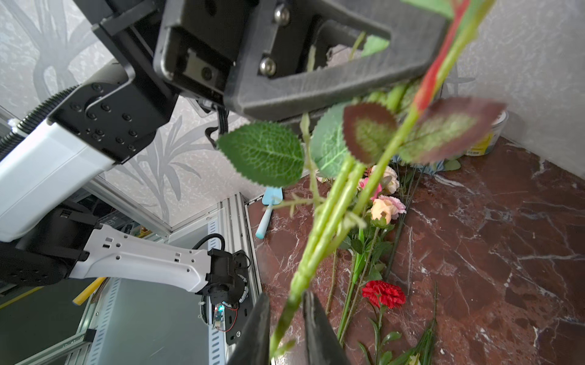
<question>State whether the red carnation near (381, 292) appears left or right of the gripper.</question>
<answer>Right.</answer>
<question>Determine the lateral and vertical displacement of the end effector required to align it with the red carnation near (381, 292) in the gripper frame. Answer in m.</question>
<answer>Right: 0.174 m, then down: 0.248 m.</answer>
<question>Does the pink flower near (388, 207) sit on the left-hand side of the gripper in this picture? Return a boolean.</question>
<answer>False</answer>
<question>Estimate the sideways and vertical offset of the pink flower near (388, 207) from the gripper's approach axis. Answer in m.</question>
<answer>Right: 0.212 m, then down: 0.144 m.</answer>
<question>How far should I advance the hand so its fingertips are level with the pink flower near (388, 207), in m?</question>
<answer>0.302 m.</answer>
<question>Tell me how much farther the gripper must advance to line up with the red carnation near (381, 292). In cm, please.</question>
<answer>19.4 cm.</answer>
